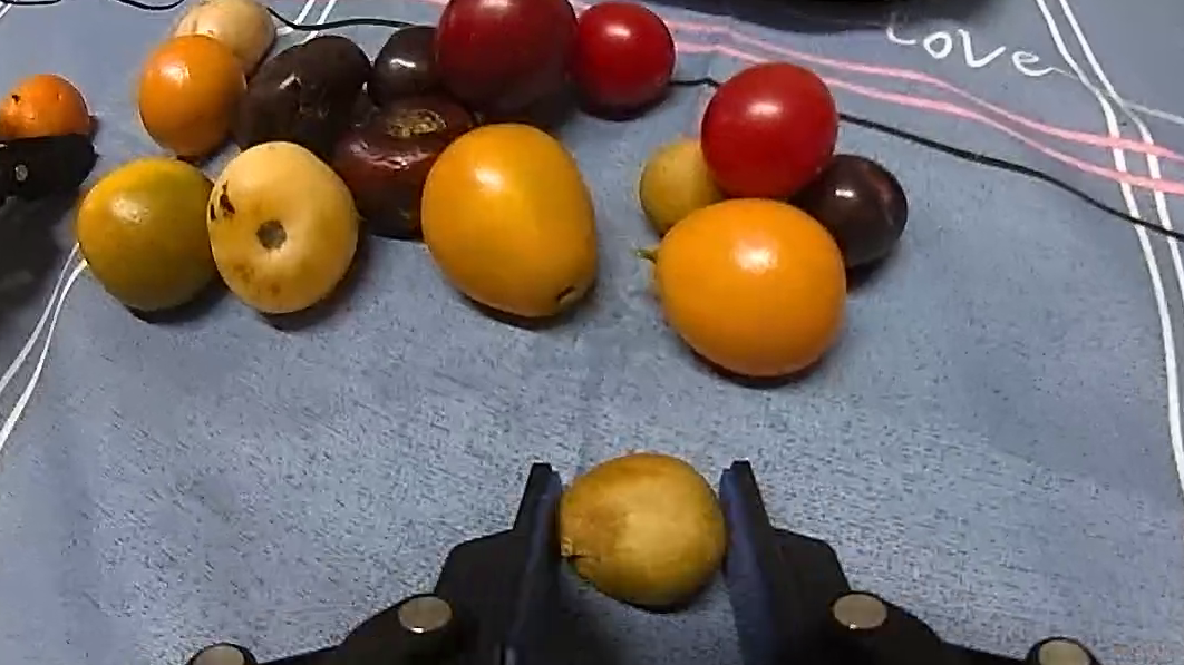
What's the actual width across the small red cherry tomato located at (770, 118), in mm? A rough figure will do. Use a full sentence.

The small red cherry tomato located at (770, 118) is approximately 28 mm in width.

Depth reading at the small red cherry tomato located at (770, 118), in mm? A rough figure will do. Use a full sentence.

The small red cherry tomato located at (770, 118) has a depth from the camera of 131 mm.

